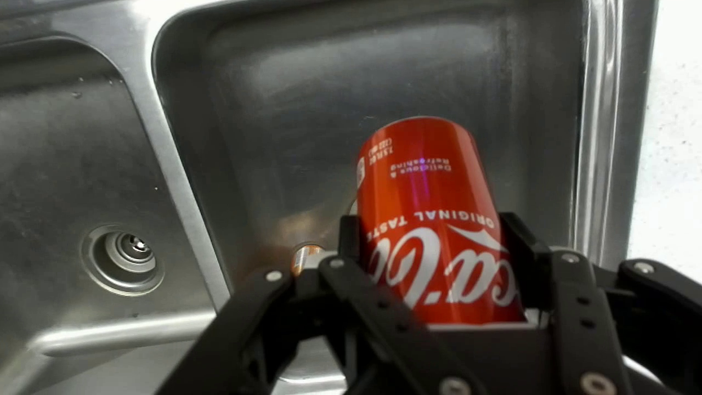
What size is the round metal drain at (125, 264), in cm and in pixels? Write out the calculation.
True size ≈ 11.5 cm
Edge pixels: (83, 243), (160, 281)
Apparent size = sqrt((160 - 83)^2 + (281 - 243)^2) = 86 px
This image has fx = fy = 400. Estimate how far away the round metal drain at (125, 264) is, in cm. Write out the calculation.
Distance from the camera = focal length * true size / apparent size = 400 * 11.5 / 86 = 53.5 cm
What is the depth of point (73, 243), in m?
0.552
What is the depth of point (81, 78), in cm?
44.8
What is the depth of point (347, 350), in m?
0.108
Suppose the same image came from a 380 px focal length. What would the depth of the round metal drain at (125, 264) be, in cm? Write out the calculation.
Distance from the camera = focal length * true size / apparent size = 380 * 11.5 / 86 = 50.8 cm
